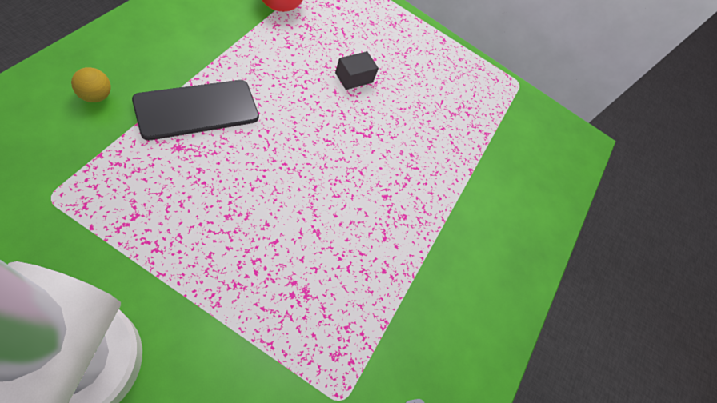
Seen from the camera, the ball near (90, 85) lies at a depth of 50cm.
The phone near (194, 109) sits 55cm from the camera.
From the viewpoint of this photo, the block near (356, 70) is 62cm away.
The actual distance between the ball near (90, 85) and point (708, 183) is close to 229cm.
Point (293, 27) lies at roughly 67cm from the camera.
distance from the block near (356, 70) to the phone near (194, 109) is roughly 22cm
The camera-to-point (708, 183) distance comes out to 190cm.
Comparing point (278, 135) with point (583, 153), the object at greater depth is point (583, 153).
